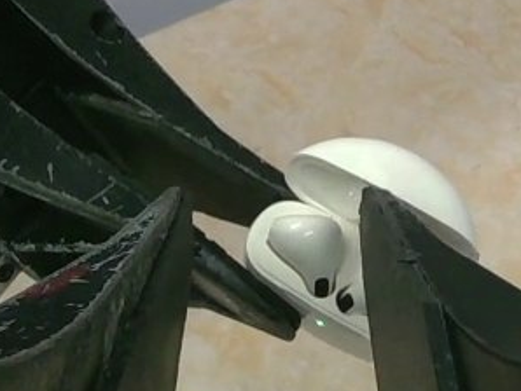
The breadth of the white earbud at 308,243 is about 0.016 m.
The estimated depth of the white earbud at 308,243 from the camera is 0.150 m.
